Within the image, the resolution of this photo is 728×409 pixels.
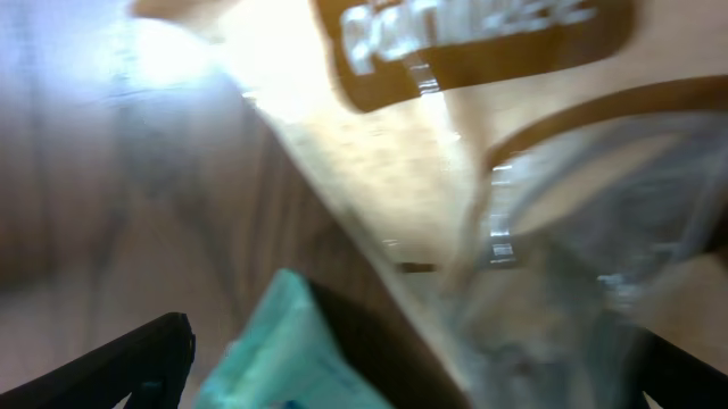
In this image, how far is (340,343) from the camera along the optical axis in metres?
0.161

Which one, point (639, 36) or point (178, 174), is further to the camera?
point (178, 174)

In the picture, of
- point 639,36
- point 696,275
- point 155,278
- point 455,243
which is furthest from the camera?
point 155,278

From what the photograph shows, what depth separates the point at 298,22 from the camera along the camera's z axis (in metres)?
0.090

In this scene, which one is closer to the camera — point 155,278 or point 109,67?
point 109,67

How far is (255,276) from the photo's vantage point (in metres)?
0.149

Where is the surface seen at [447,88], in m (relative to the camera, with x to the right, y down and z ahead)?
(0.017, -0.025, 0.078)

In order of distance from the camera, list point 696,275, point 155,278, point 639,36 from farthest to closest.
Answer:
point 155,278
point 696,275
point 639,36

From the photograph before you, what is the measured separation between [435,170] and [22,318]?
0.197 meters

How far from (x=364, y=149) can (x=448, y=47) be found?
1.31 inches

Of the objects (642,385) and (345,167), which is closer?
(642,385)

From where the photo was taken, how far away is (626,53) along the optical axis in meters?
0.068

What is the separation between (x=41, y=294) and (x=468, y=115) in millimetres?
191

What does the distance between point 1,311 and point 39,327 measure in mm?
16

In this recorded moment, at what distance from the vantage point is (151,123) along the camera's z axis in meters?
0.125

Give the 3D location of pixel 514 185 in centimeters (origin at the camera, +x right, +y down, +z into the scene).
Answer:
(3.4, -0.4, 8.4)

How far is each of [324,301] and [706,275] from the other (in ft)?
0.433

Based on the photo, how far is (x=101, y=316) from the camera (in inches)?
6.37

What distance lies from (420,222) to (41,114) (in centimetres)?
13.4

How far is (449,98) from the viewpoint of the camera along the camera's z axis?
79mm

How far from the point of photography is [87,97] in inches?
4.85

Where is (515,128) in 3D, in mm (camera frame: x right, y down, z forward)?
(32, -16, 79)

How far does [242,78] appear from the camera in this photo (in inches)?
4.58
